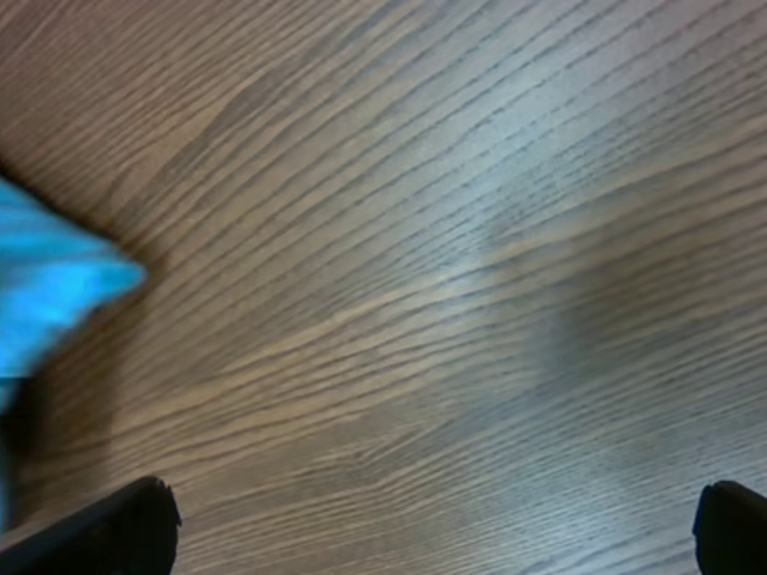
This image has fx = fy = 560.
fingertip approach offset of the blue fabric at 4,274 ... 20 cm
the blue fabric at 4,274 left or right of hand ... left
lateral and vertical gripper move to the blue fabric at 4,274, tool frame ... 23 cm to the left and 4 cm down
